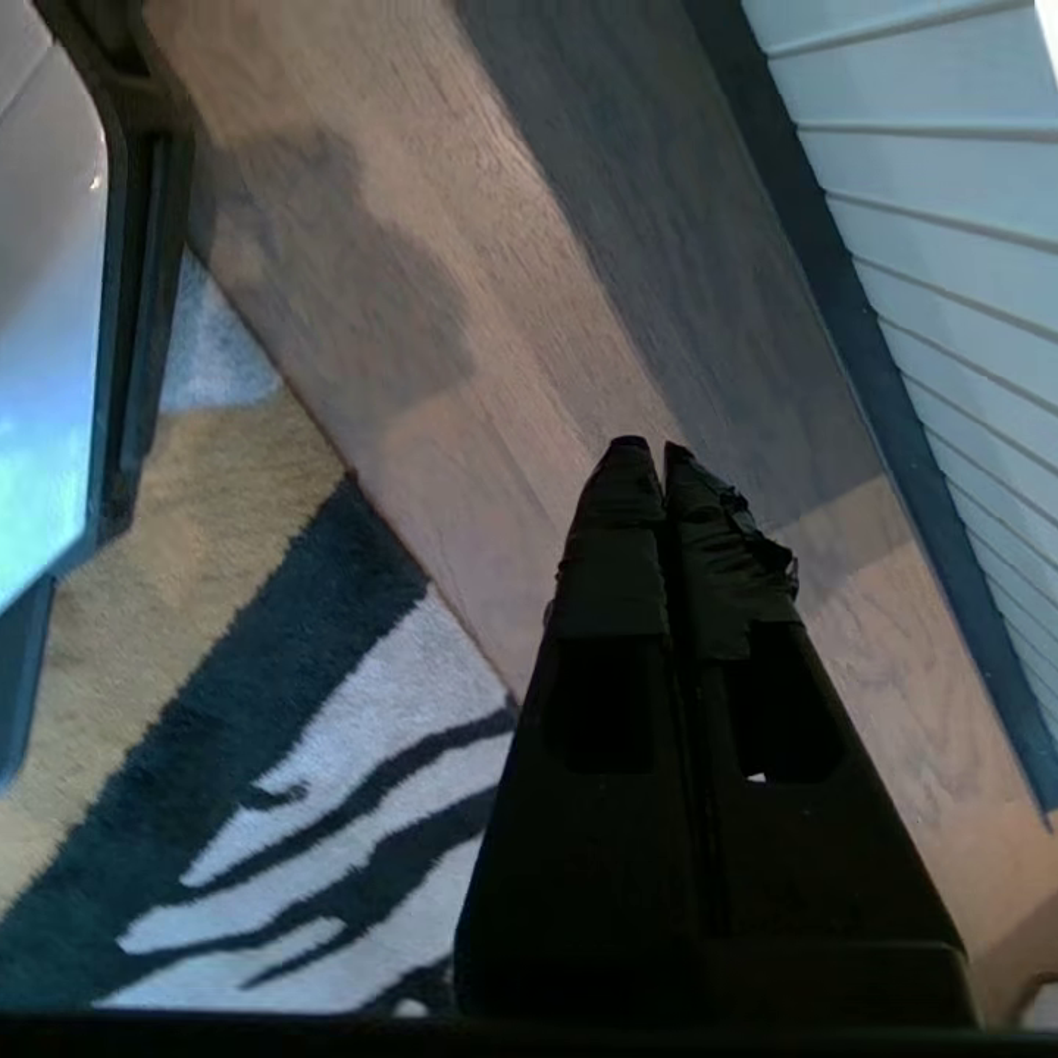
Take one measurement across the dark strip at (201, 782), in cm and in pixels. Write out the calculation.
Physical size ≈ 7.9 cm
Endpoints: (144, 738), (235, 808)
Size in pixels = √((235 − 144)² + (808 − 738)²) = 115 px
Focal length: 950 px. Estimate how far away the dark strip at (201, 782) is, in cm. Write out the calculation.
Distance from the camera = focal length × physical size ÷ size in pixels = 950 × 7.9 ÷ 115 = 65.3 cm
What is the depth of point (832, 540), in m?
0.62
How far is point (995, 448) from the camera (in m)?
0.26
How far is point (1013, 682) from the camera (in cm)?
36.5
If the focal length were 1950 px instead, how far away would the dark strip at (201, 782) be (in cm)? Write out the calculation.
Distance from the camera = focal length × physical size ÷ size in pixels = 1950 × 7.9 ÷ 115 = 134.0 cm
